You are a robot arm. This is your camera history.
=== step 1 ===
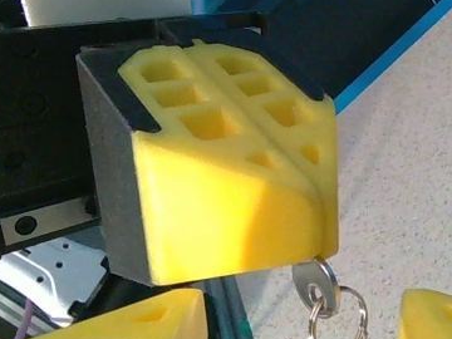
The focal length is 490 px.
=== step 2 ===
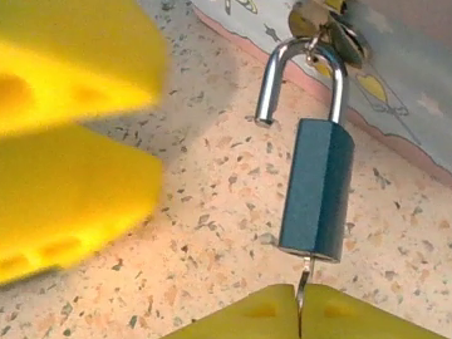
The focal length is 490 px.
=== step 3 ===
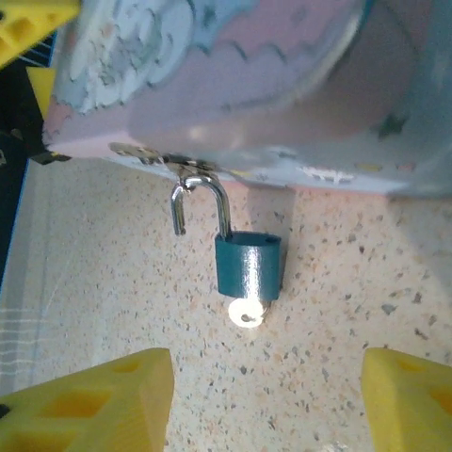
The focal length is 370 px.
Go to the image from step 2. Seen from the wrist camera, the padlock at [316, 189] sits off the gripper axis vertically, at 21 mm up.
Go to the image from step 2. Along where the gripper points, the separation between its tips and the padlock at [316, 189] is 11 mm.
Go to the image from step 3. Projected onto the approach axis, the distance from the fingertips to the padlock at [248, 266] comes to 45 mm.
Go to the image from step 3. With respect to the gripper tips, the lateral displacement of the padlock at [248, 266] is 6 mm left.
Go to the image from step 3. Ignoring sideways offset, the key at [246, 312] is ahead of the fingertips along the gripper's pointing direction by 54 mm.
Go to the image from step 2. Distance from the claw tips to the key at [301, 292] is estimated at 8 mm.
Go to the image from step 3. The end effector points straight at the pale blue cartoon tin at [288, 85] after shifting 3 mm right and 67 mm up.
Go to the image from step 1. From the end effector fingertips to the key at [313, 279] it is 9 mm.
